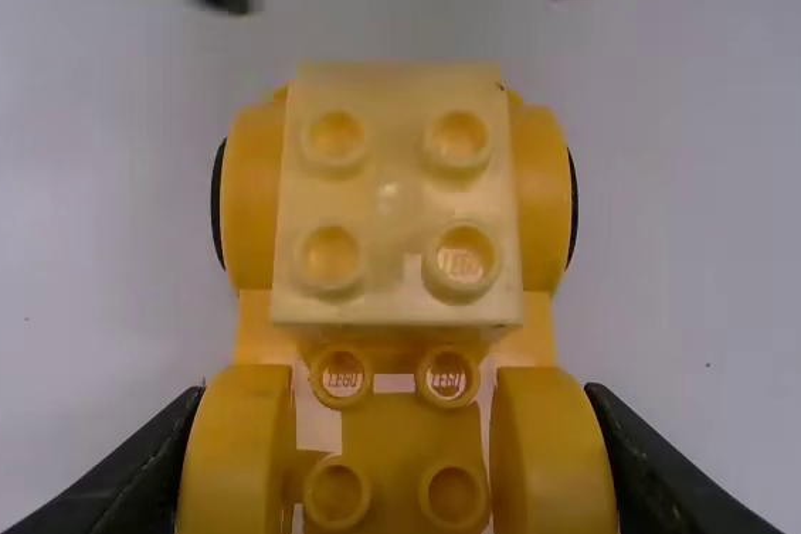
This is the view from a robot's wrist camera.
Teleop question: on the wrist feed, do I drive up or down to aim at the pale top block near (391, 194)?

Up

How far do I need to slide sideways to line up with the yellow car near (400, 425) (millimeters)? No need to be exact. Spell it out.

Right: three millimetres

